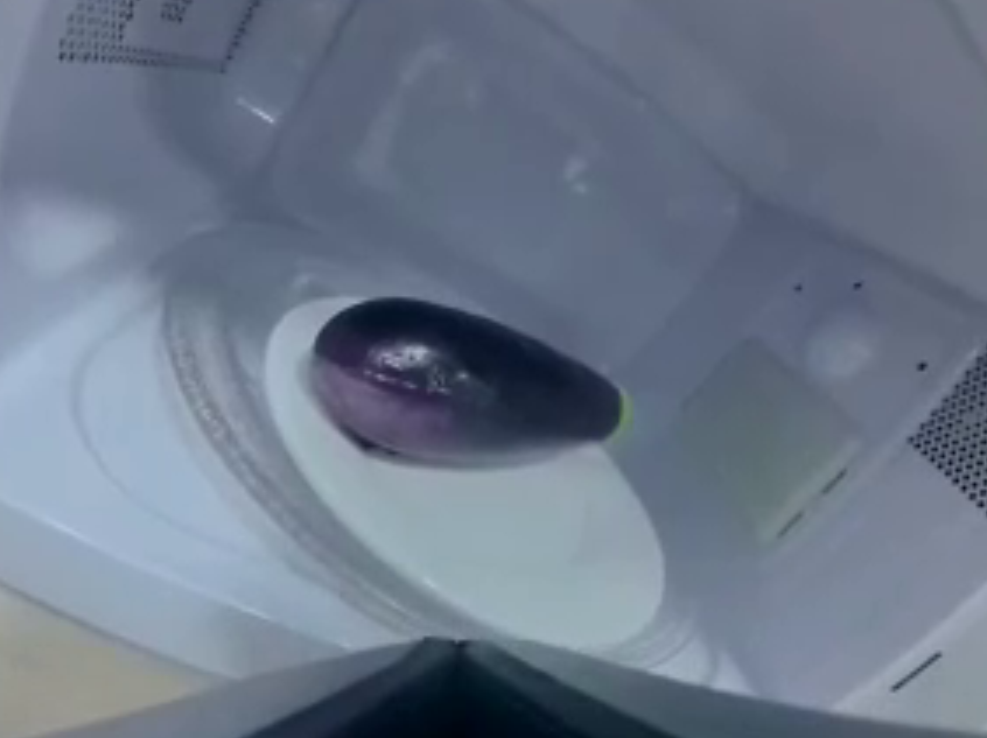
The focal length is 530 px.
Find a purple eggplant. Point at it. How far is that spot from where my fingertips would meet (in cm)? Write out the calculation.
Where the fingertips would meet: pixel (490, 629), depth ≈ 11.0 cm
Purple eggplant: pixel (456, 375), depth ≈ 14.1 cm
Forward = object depth - fingertip depth = 14.1 - 11.0 = 3.1 cm
Right of the fingertips ≈ -0.7 cm
Down from the fingertips ≈ -5.6 cm
Total distance = sqrt(forward^2 + right^2 + down^2) = sqrt(3.1^2 + (-0.7)^2 + (-5.6)^2) = 6.4 cm
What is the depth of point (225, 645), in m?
0.108
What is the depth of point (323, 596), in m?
0.116
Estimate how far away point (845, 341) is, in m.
0.218
